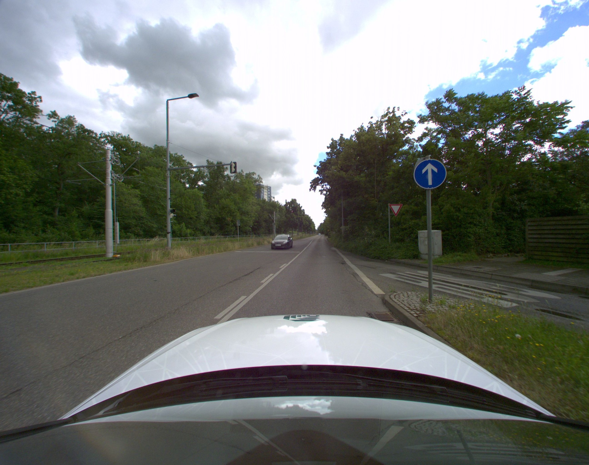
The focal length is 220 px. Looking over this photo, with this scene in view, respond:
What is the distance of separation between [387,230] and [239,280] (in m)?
11.6

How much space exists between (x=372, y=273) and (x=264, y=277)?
4043 mm

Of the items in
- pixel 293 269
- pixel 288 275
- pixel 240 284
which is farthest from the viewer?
pixel 293 269

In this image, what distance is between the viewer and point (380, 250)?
13462 millimetres

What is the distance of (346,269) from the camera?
9553 mm

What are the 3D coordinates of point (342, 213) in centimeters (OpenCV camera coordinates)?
(472, -185, 2390)

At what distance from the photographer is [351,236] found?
1908 centimetres

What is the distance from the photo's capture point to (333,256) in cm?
1476

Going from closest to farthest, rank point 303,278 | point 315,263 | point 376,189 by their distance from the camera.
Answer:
point 303,278 → point 315,263 → point 376,189

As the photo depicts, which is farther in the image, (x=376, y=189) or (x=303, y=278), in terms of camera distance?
(x=376, y=189)

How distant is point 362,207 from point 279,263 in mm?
14230

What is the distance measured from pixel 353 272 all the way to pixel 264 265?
442 cm

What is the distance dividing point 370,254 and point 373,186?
7.71 metres

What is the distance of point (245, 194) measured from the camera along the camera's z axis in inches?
2533

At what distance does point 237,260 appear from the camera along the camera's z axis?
13243 millimetres

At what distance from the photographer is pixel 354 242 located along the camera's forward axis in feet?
59.2

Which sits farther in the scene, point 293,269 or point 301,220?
point 301,220

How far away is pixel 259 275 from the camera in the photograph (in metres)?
8.17

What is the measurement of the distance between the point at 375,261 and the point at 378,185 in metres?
9.91

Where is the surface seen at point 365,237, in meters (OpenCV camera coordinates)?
(4.56, 0.44, 15.04)

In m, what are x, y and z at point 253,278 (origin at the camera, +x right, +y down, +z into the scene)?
(-1.56, 1.61, 7.65)

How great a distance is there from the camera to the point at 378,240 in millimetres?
14814

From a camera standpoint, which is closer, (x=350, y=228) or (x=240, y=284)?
(x=240, y=284)
